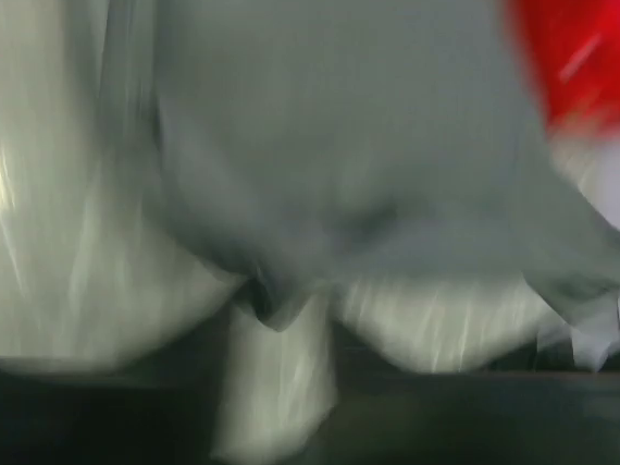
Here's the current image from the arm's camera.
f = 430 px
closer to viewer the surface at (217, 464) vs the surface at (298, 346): The surface at (217, 464).
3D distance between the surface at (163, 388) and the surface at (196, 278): 27.5 centimeters.
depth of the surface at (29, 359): 26.3 centimeters.
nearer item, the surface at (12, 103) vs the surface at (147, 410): The surface at (147, 410).
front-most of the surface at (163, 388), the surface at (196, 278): The surface at (163, 388).
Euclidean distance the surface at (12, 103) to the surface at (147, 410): 30.1 centimeters.
